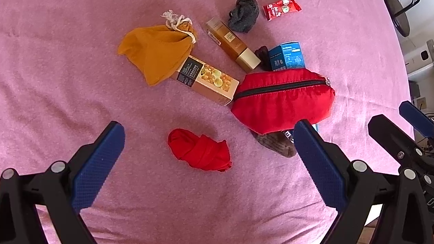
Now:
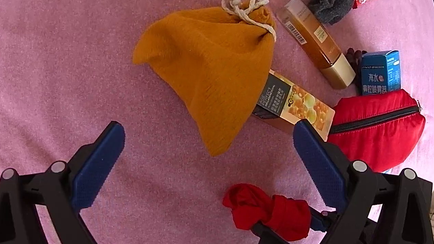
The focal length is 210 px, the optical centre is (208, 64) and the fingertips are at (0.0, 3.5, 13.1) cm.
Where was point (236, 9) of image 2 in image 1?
[171, 24]
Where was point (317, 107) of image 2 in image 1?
[223, 77]
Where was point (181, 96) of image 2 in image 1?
[143, 73]
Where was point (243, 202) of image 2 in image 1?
[181, 142]
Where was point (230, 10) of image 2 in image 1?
[169, 25]
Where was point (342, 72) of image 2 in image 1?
[247, 59]
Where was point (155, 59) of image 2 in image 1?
[128, 51]
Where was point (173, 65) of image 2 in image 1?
[138, 55]
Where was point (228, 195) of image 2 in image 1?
[171, 137]
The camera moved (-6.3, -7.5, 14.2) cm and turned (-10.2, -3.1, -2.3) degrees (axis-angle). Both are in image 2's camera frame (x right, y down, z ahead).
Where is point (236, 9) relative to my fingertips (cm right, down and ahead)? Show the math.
In image 1: (171, 24)
Lens distortion: small
Corrected for the turn = (171, 24) rotated by (10.2, 3.1, 2.3) degrees = (183, -17)
Shift in x = 183 - 236 = -53 px
Pixels from centre = 183 - 208 = -25 px
Depth = (focal length * move right - pixels from centre * move ahead) / shift = (210 * (-6.3) - (-25) * 14.2) / (-53) = (-1323 - (-355)) / (-53) = -968 / (-53) = 18.3 cm
Right of the camera ≈ 2.5 cm
Down from the camera ≈ -5.0 cm
Offset = (right, down, depth) - fingertips = (2.5, -5.0, 18.3) - (0.0, 3.5, 13.1) = (2.5, -8.5, 5.2) cm
Would closing now pinch that exact spot? no
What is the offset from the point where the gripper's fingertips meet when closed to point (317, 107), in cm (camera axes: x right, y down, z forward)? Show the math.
In image 1: (223, 77)
Lens distortion: too large to triangulate
Estimated depth ≈ 17.7 cm
Right of the camera ≈ 10.4 cm
Down from the camera ≈ 4.1 cm
Offset = (right, down, depth) - fingertips = (10.4, 4.1, 17.7) - (0.0, 3.5, 13.1) = (10.4, 0.6, 4.6) cm
Would closing now pinch that exact spot? no
